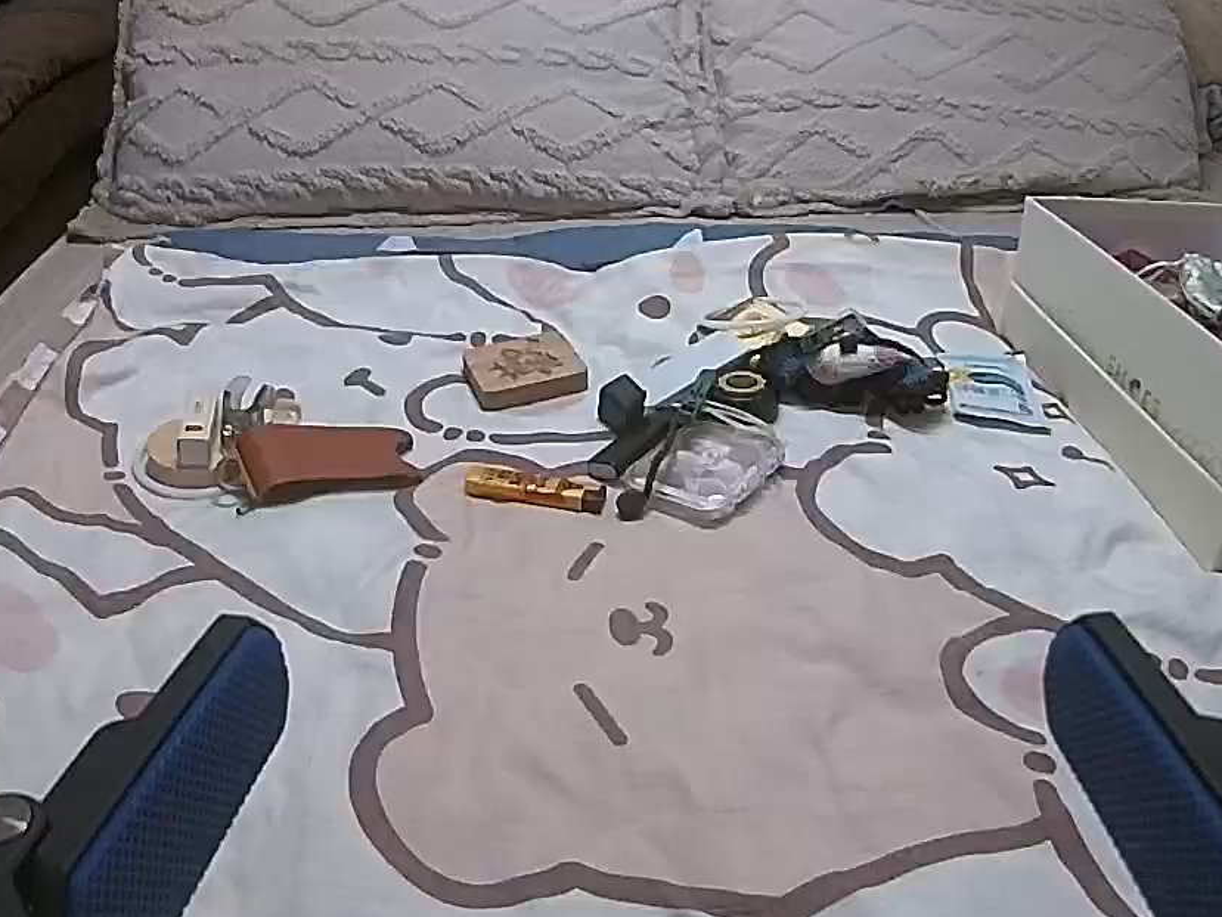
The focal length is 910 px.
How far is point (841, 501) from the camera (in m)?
0.502
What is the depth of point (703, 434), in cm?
56.0
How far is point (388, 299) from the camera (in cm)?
69.5
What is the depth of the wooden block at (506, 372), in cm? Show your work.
Real size ~ 8.1 cm
Edge pixels: (466, 380), (582, 359)
Size in pixels = sqrt((582 - 466)**2 + (380 - 359)**2) = 118 px
Distance = focal length * real size / size in pixels = 910 * 8.1 / 118 = 62.5 cm
